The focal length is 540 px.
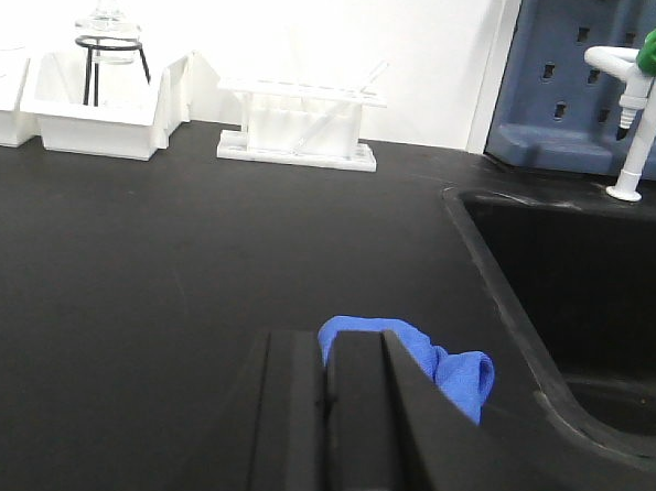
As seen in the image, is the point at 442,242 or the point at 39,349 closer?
the point at 39,349

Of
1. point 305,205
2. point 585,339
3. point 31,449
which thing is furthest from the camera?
point 585,339

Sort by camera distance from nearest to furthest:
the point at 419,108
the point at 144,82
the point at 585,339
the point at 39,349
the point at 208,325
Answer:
the point at 39,349
the point at 208,325
the point at 144,82
the point at 585,339
the point at 419,108

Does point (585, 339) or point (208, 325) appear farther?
point (585, 339)

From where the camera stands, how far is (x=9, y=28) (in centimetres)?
78.6

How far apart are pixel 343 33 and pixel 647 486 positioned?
0.684 meters

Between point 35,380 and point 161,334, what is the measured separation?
0.263 feet

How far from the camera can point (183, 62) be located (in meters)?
0.760

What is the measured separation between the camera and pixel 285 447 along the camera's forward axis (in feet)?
0.260

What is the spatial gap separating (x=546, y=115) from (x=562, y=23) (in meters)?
0.131

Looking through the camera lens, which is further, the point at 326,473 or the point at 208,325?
the point at 208,325

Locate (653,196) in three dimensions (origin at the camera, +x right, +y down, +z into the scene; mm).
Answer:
(449, -68, 760)

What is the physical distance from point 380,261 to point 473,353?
0.653 ft

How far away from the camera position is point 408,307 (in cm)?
44.9

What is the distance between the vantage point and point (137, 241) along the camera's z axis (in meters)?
0.494

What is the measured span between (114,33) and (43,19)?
219mm

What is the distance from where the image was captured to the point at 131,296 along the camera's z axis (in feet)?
1.366

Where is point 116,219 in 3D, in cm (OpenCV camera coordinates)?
(-20.4, -2.5, 52.6)

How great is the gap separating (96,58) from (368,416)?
0.681 m

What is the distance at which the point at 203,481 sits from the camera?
0.233ft

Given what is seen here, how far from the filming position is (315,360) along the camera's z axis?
100mm

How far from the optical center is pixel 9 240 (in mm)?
469

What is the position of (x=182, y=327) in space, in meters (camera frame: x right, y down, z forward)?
(-0.103, 0.058, 0.391)
